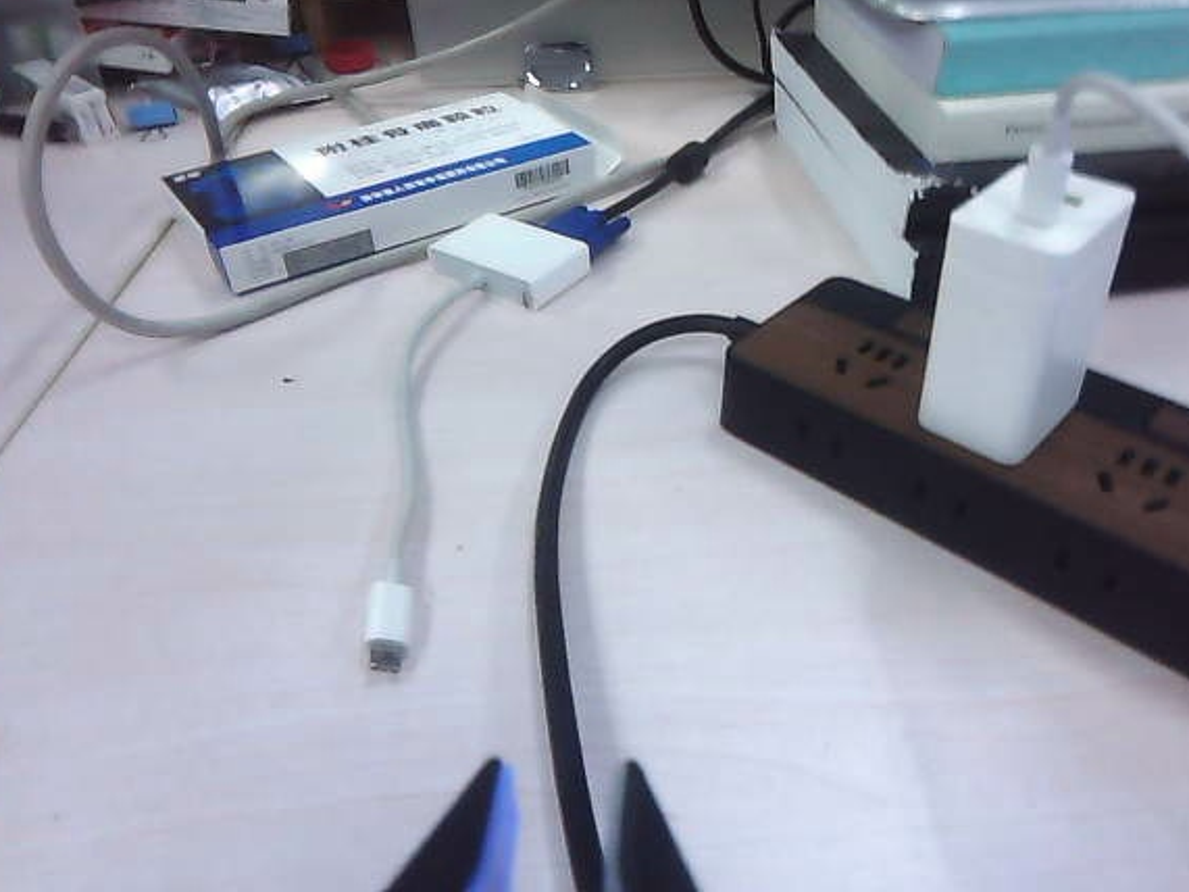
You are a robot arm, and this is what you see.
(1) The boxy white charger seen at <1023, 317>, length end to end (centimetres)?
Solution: ~8.3 centimetres
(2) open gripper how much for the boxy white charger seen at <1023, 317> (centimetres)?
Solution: ~4.8 centimetres
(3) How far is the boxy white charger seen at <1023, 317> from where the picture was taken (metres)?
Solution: ~0.243 metres
